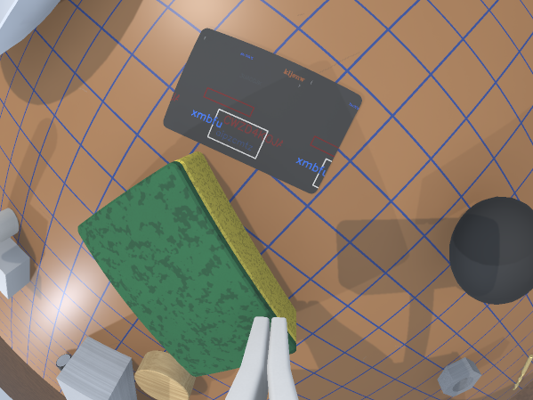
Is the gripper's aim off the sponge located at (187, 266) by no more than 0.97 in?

nope

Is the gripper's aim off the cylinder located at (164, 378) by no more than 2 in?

nope

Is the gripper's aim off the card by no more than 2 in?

nope

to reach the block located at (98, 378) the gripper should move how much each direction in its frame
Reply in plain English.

5.6 in left, 3.3 in down and 0.3 in forward, relative to the hand.

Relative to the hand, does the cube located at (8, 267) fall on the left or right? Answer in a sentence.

That's left.

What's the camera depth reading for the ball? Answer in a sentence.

The camera is 3.9 in from the ball.

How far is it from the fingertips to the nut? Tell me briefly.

My estimate: 6.8 in.

